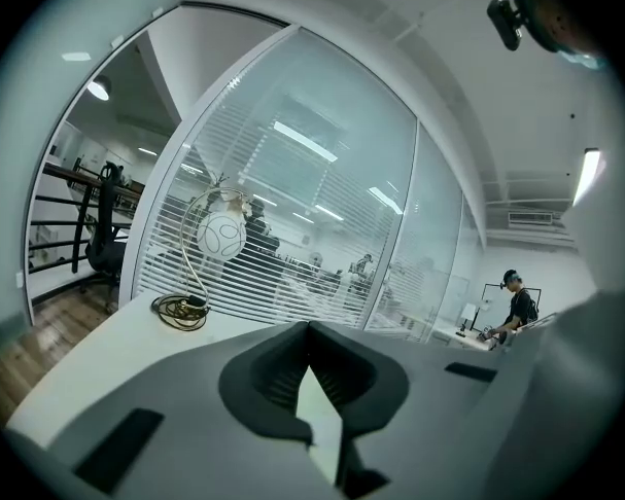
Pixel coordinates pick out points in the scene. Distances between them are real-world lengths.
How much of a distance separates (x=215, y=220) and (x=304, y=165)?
0.413 meters

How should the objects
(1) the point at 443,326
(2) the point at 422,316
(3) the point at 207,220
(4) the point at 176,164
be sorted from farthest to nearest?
(1) the point at 443,326
(2) the point at 422,316
(4) the point at 176,164
(3) the point at 207,220

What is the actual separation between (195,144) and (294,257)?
0.553m

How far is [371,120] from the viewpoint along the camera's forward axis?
67.6 cm

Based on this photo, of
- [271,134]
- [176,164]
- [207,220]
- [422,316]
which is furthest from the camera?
[422,316]

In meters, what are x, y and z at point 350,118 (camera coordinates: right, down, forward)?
(0.194, -0.649, 0.623)

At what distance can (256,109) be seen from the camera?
1.485 feet

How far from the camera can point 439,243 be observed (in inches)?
42.76

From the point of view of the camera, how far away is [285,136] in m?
0.519

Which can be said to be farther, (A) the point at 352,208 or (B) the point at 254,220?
(A) the point at 352,208

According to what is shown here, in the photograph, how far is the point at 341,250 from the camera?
69.0 centimetres

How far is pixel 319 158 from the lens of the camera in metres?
0.589

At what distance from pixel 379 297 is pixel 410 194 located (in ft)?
2.097

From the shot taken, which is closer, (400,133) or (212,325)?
(212,325)

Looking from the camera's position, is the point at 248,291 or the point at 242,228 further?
the point at 248,291

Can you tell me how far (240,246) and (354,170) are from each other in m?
0.602

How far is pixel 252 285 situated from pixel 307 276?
21.9cm

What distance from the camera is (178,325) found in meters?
0.293

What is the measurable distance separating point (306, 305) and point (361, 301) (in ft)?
1.064

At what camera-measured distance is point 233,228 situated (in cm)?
34.3

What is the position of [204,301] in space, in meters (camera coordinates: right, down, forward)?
(-0.324, 0.159, 0.398)

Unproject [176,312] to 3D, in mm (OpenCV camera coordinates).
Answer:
(-356, 167, 312)

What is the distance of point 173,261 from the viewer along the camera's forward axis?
407 millimetres
